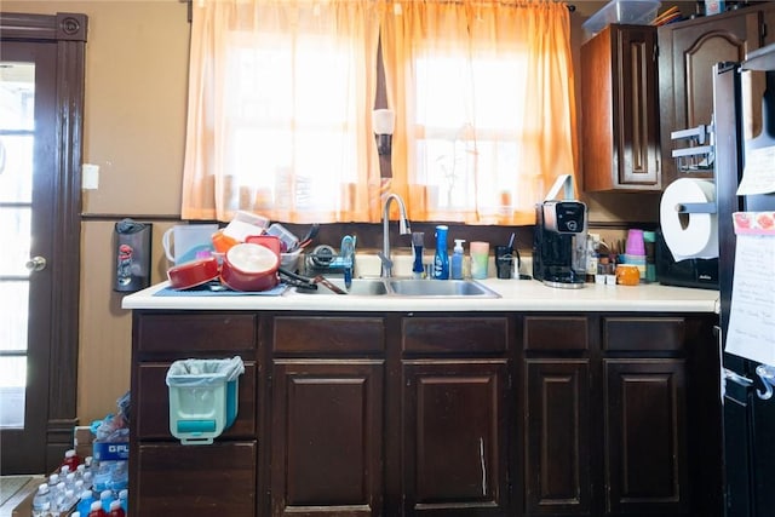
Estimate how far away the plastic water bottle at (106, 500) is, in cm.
155.6
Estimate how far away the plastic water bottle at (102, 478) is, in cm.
162.8
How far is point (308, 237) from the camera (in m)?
1.947
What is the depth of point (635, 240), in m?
2.002
